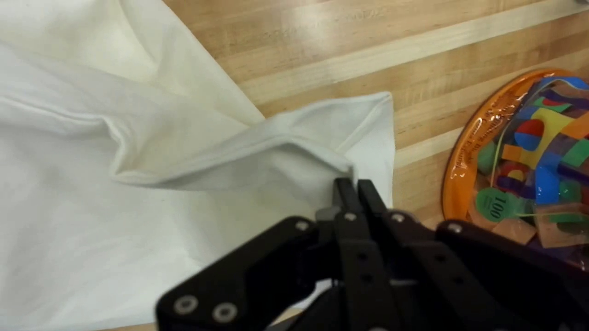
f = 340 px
Q1. which one is more distant the spot at pixel (353,206) or the spot at pixel (424,159)
(a) the spot at pixel (353,206)
(b) the spot at pixel (424,159)
A1. (b) the spot at pixel (424,159)

Q2. i need the depth for the spot at pixel (392,86)
(a) 38.1 centimeters
(b) 22.5 centimeters
(c) 13.3 centimeters
A2. (a) 38.1 centimeters

Q3. Could you work out the distance between the spot at pixel (392,86) and the spot at pixel (407,86)?
(a) 3.5 centimeters
(b) 5.9 centimeters
(c) 2.1 centimeters
(d) 10.0 centimeters
A3. (c) 2.1 centimeters

